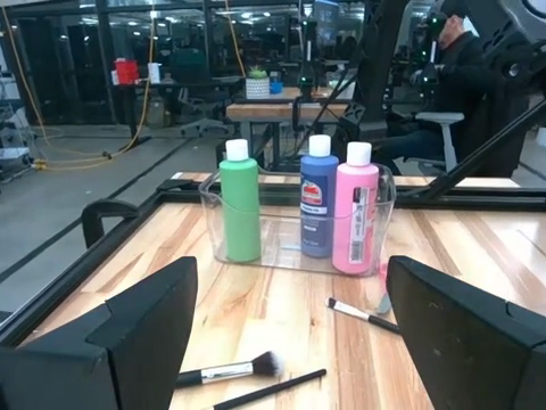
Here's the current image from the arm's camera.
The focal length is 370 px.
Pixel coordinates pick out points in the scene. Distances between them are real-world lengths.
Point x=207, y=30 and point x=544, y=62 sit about 4.40 m from each other.
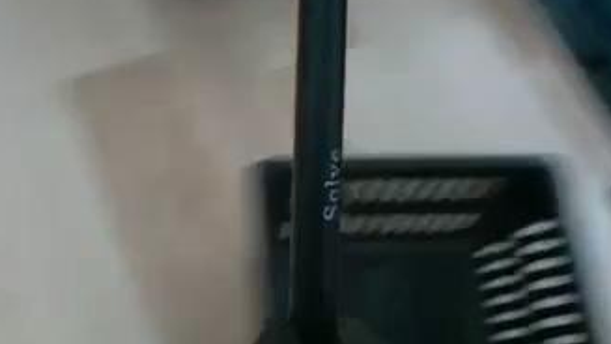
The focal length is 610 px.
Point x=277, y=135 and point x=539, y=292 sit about 0.12 m from each other.
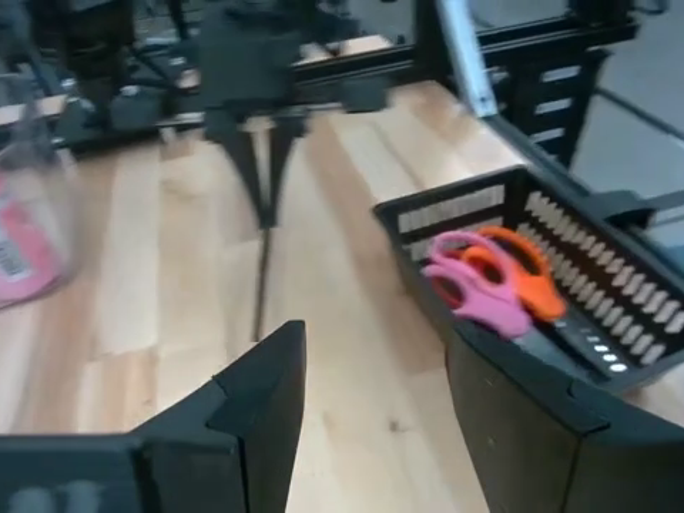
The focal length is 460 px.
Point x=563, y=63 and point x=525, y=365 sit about 0.60 m from each other.
